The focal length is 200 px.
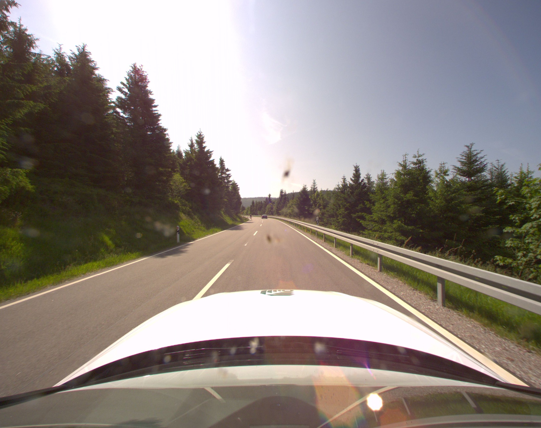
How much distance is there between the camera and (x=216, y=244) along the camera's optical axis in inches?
434

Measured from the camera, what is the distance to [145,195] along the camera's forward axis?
56.9 feet

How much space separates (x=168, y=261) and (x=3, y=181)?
5.72 meters

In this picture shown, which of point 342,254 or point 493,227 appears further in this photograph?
point 493,227

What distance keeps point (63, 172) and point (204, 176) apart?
725 inches

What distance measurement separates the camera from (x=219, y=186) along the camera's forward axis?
34126 mm

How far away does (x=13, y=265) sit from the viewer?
583 centimetres

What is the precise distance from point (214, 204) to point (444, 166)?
27.8 metres

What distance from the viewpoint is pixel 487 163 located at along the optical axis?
611 inches

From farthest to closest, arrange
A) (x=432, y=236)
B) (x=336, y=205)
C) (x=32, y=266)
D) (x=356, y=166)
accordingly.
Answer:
(x=336, y=205)
(x=356, y=166)
(x=432, y=236)
(x=32, y=266)

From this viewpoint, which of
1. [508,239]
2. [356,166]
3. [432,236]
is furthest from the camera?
[356,166]

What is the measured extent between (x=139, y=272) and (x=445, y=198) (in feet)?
60.1

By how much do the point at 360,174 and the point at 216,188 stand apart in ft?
70.2

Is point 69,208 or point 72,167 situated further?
point 72,167

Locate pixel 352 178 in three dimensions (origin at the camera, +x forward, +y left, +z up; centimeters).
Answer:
(2775, -1069, 464)

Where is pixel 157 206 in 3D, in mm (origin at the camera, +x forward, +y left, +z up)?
(16795, 9701, 535)

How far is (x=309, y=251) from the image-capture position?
825cm

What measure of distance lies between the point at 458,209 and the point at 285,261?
14.0 metres

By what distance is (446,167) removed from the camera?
1466 cm

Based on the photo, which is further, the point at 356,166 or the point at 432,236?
the point at 356,166

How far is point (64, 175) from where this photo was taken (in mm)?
12485

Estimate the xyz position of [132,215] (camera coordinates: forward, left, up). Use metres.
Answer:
(13.06, 9.19, -0.16)

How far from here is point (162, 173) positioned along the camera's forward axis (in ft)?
60.1
